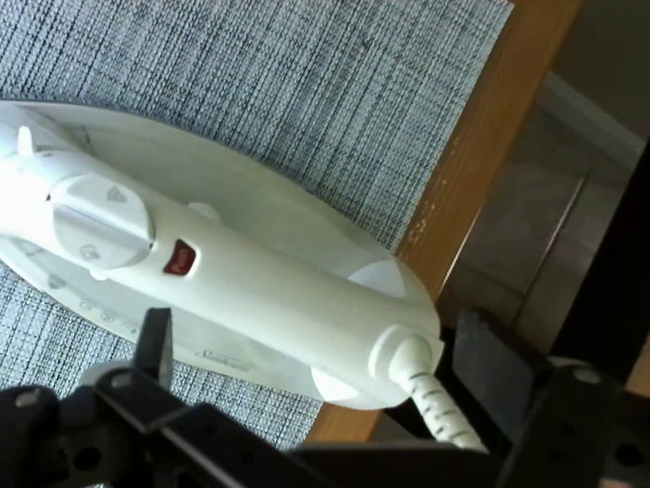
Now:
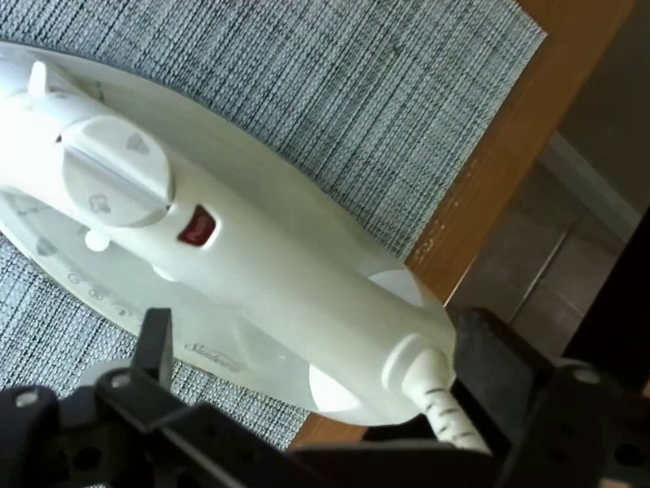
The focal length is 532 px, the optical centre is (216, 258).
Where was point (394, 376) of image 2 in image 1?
[380, 365]
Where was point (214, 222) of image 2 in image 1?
[194, 253]
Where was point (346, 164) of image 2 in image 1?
[331, 160]
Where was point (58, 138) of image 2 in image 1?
[47, 197]
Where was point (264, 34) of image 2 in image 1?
[235, 50]
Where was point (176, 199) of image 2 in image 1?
[157, 237]
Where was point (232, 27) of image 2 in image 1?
[203, 48]
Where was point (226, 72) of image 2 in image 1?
[204, 92]
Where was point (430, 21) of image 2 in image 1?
[396, 11]
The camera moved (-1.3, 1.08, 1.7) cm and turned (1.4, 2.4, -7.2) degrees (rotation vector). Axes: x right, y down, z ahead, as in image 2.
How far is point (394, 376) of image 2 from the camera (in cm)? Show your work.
Same point in image 1: (380, 365)
Lens distortion: small
Without the rotation = (380, 365) rotated by (-1.4, -2.4, 7.2) degrees = (341, 396)
Disparity in x = 341 - 394 = -53 px
Pixels from centre = 341 - 216 = 125 px
Depth = (focal length * move right - pixels from centre * move ahead) / disparity = (532 * (-1.3) - 125 * 1.7) / (-53) = (-691.6 - 212.5) / (-53) = -904.1 / (-53) = 17.1 cm
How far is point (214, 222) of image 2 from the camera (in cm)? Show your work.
Same point in image 1: (194, 253)
Lens distortion: small
Without the rotation = (194, 253) rotated by (-1.4, -2.4, 7.2) degrees = (172, 262)
Disparity in x = 172 - 214 = -42 px
Pixels from centre = 172 - 216 = -44 px
Depth = (focal length * move right - pixels from centre * move ahead) / disparity = (532 * (-1.3) - (-44) * 1.7) / (-42) = (-691.6 - (-74.8)) / (-42) = -616.8 / (-42) = 14.7 cm
